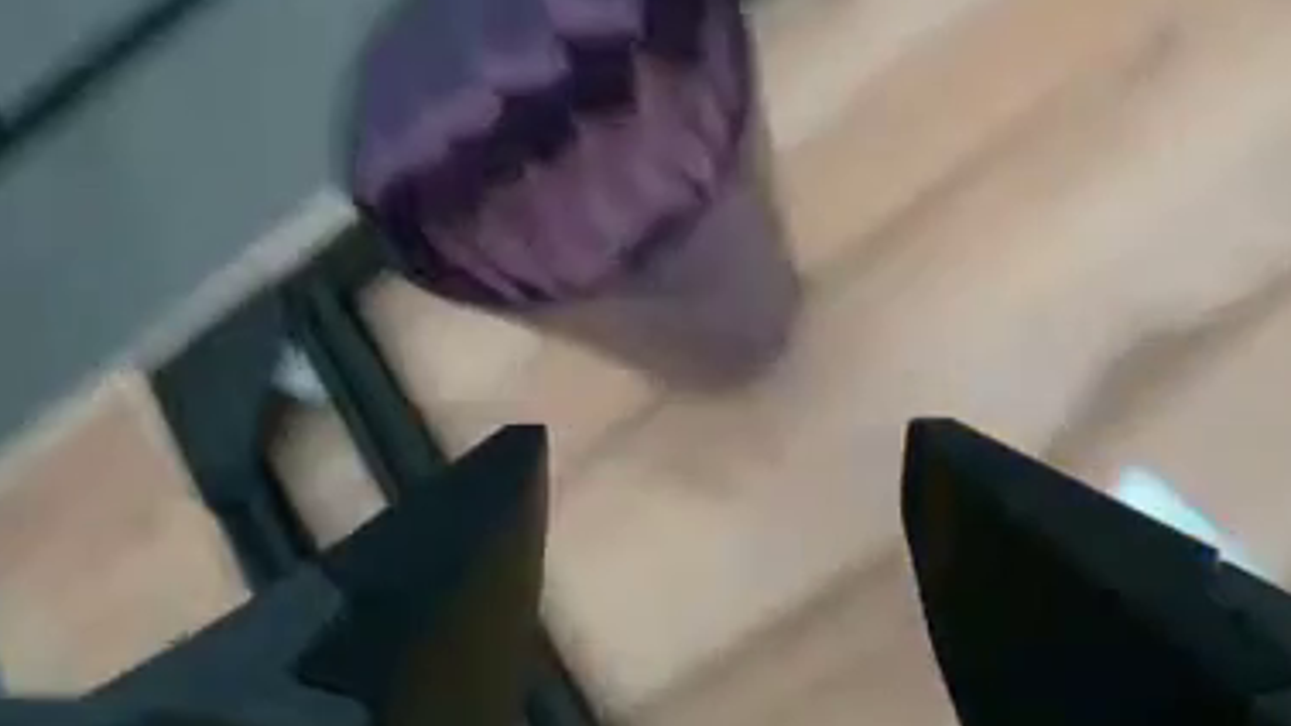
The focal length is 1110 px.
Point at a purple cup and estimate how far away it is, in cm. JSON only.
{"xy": [563, 142], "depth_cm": 22.0}
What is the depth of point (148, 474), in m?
0.395
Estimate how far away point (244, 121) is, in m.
1.456
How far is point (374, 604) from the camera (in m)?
0.068
